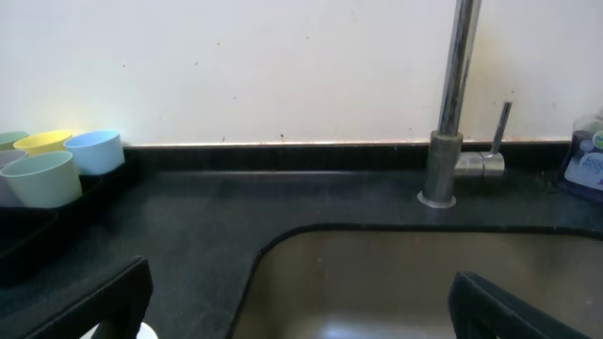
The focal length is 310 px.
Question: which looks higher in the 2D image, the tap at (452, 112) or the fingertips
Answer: the tap at (452, 112)

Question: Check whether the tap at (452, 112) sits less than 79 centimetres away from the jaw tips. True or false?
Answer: true

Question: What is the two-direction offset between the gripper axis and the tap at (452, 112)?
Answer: 17.2 centimetres right, 3.2 centimetres down

